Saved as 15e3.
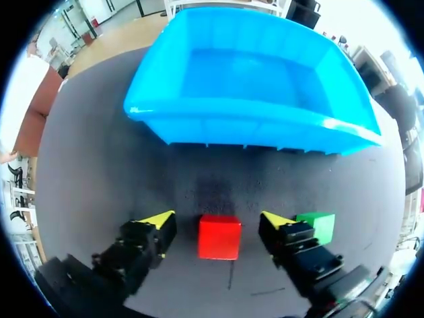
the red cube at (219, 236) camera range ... 8.9 cm
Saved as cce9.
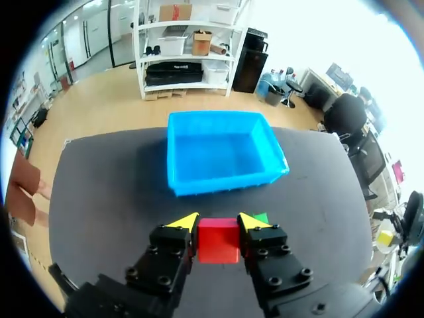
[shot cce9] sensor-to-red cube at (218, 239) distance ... 9.4 cm
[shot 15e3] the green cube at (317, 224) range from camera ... 8.4 cm
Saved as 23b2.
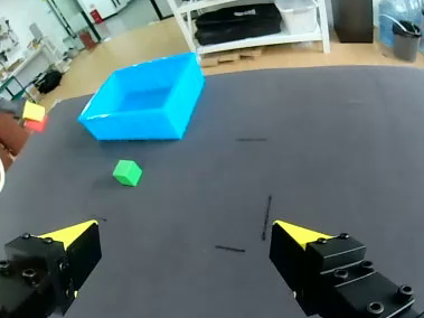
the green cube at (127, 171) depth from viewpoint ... 35.6 cm
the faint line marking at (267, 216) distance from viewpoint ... 27.3 cm
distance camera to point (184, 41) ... 232.2 cm
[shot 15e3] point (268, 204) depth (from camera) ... 11.8 cm
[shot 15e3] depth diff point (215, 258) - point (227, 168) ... -4.1 cm
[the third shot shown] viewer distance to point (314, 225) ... 24.6 cm
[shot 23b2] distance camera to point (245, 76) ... 45.2 cm
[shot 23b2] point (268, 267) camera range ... 23.6 cm
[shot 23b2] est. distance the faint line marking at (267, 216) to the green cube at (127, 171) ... 22.0 cm
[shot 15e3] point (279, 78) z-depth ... 14.6 cm
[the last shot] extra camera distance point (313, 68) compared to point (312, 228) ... 15.7 cm
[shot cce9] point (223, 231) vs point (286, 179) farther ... Point (286, 179)
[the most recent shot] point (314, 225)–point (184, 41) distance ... 250.1 cm
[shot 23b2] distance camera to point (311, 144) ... 31.1 cm
